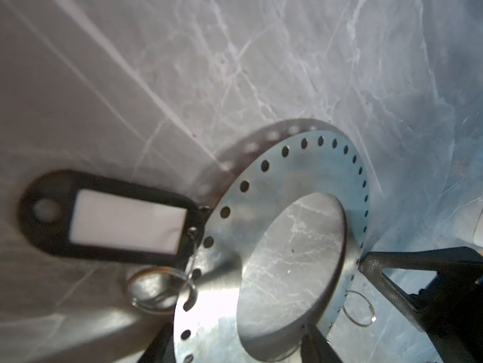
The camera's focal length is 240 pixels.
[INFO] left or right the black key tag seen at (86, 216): Left
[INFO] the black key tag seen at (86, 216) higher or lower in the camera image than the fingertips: Higher
